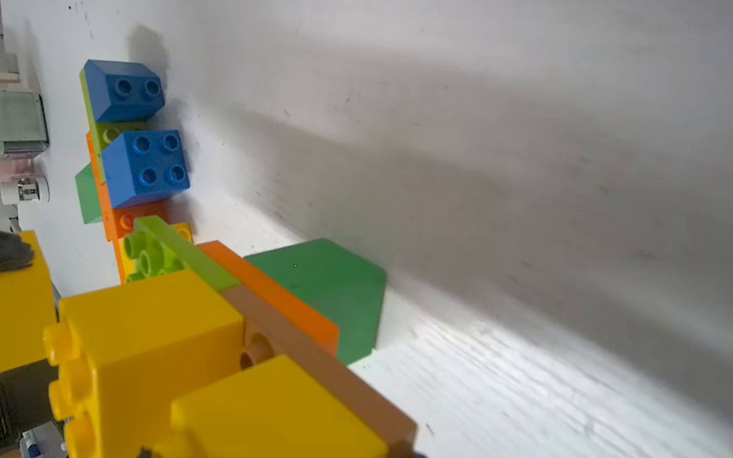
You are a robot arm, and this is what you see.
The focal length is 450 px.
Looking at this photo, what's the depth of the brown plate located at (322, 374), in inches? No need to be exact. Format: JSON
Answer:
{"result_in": 4}
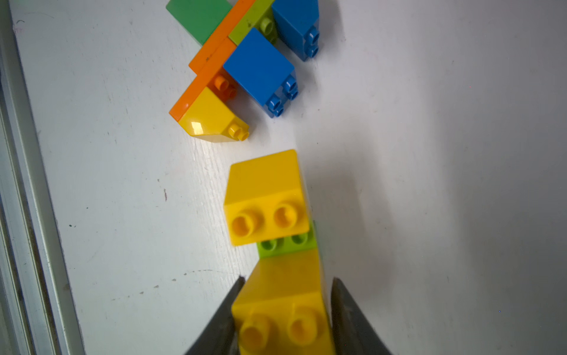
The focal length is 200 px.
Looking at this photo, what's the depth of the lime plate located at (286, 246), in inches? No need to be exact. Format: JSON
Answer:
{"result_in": 4}
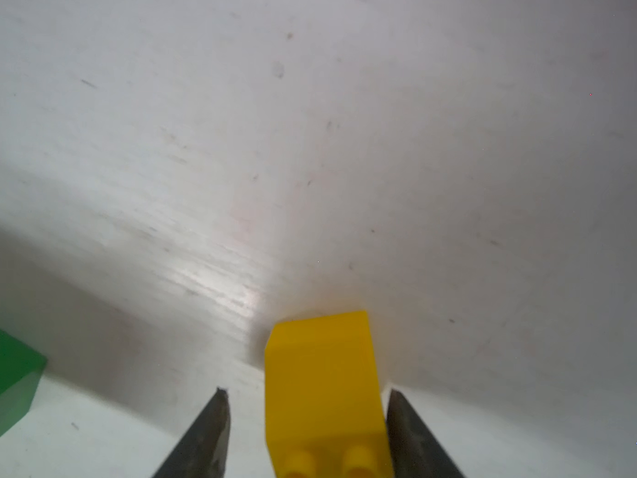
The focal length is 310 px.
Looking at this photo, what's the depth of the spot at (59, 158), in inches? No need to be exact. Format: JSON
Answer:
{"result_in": 4}
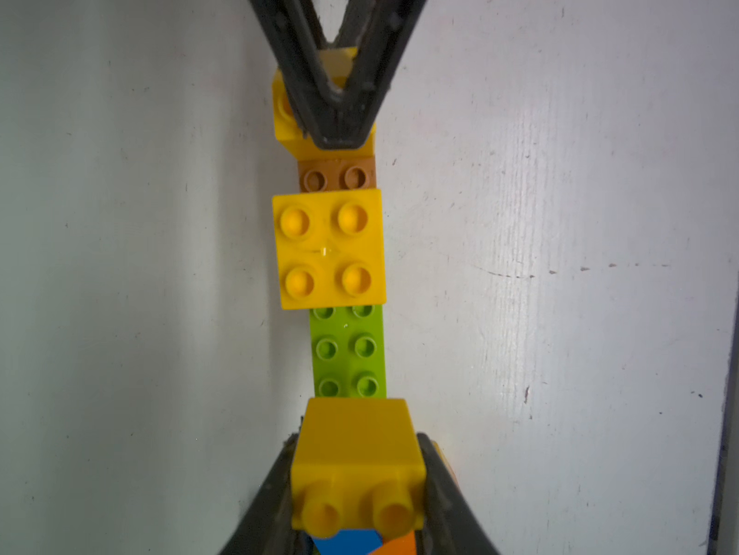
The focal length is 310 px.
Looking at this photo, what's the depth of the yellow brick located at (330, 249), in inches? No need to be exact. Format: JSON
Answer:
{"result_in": 4}
